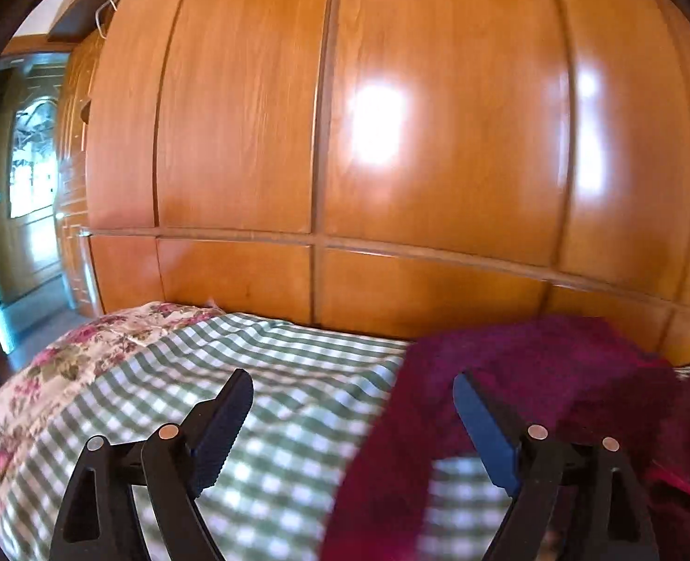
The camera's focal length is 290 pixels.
Give me the depth of the surface at <294, 167>.
=> 440 millimetres
Locate a green-and-white checked bedspread and estimate the distance from the camera (mm). Don't guess: give "missing" if it isn't shown.
=> <279, 383>, 331 millimetres
